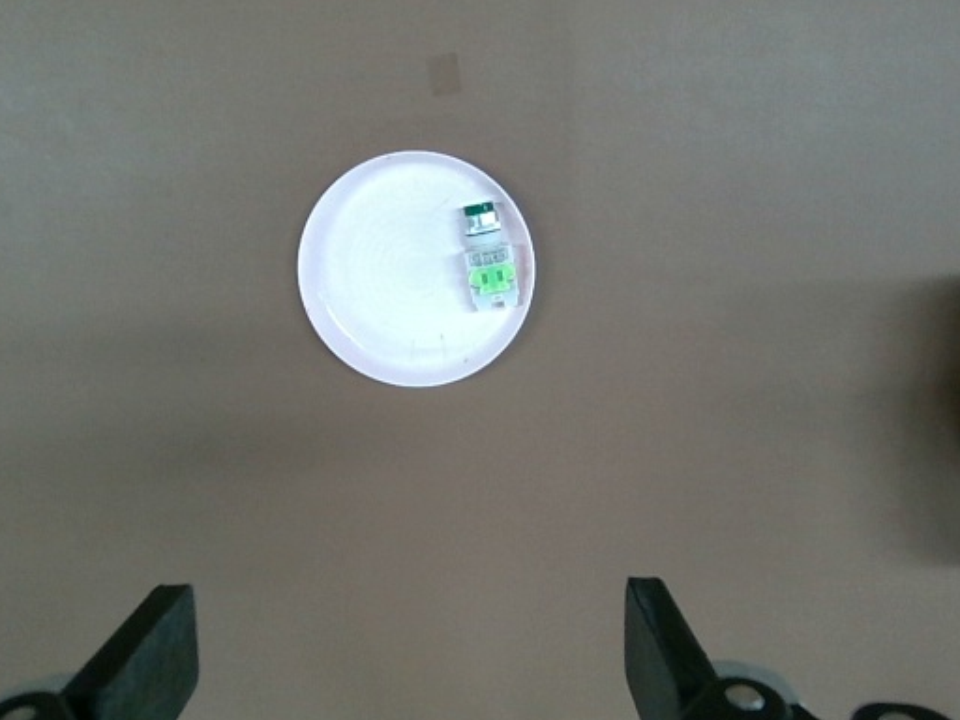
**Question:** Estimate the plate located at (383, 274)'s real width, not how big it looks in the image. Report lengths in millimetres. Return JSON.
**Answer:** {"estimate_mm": 187}

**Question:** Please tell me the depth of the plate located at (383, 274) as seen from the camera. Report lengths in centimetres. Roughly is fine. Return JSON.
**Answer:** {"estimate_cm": 58}

